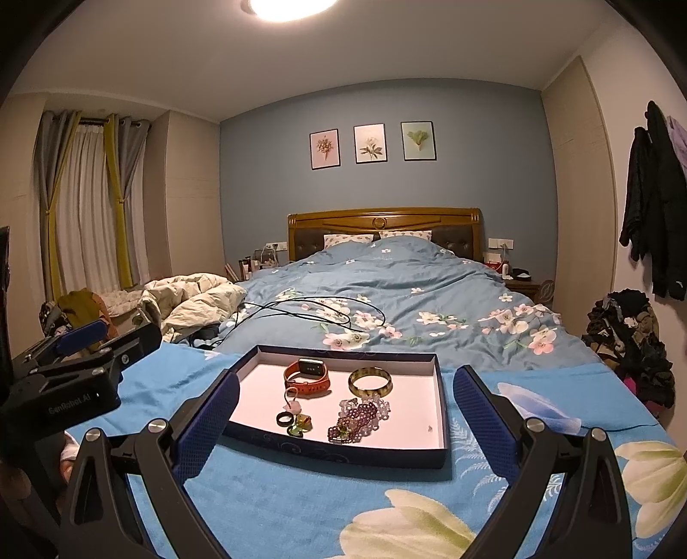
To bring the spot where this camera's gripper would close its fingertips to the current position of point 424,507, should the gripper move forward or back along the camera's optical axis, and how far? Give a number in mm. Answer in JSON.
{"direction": "forward", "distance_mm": 39}

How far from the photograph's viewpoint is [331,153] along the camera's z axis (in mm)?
2298

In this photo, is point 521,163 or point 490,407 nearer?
point 490,407

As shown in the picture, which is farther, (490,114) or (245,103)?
(245,103)

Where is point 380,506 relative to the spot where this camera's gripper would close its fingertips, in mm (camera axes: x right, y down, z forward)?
(30, 146, 48)

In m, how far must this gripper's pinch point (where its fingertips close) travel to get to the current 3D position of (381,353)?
0.27

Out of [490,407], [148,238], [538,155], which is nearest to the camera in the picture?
[490,407]

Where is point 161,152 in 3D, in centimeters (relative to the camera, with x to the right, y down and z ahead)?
(-184.5, -146.6, 186.7)

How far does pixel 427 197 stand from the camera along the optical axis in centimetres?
218.8

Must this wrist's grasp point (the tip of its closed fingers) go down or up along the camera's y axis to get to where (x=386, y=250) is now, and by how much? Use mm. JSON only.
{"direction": "up", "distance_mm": 381}

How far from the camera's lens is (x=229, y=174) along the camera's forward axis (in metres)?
2.65

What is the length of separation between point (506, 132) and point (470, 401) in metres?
2.74

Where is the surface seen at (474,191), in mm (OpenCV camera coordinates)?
(1170, -957, 2044)

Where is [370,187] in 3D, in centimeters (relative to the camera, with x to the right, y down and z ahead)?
(23.4, -102.7, 230.5)

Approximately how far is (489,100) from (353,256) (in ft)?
6.83

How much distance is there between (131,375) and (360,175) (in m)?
2.39

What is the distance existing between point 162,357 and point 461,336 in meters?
0.78

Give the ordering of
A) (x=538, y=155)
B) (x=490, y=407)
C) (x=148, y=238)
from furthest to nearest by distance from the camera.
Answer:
(x=148, y=238) > (x=538, y=155) > (x=490, y=407)

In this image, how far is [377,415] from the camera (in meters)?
0.30

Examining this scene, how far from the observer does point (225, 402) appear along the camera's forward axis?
95 millimetres

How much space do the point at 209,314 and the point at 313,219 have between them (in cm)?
180.2

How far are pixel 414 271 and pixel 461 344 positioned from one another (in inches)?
30.07

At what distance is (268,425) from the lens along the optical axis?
289 mm

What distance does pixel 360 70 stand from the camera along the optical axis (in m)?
1.76

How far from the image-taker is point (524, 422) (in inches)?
2.54

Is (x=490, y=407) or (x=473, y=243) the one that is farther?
(x=473, y=243)

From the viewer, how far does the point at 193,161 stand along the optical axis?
2.25 metres
